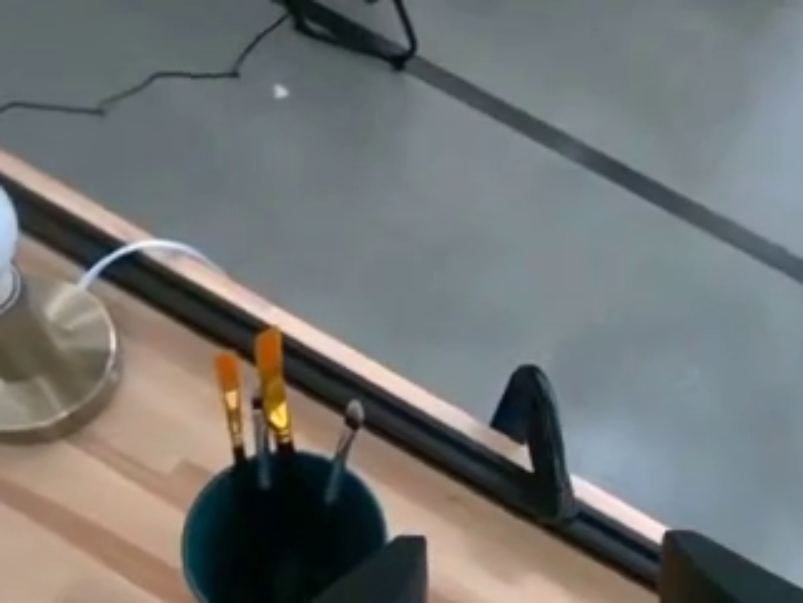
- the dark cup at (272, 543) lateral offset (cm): left by 10.2
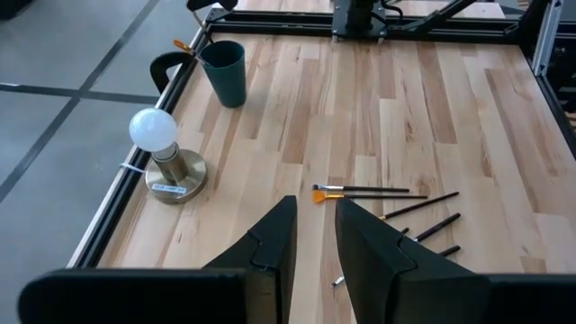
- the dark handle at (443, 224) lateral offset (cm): right by 21.3
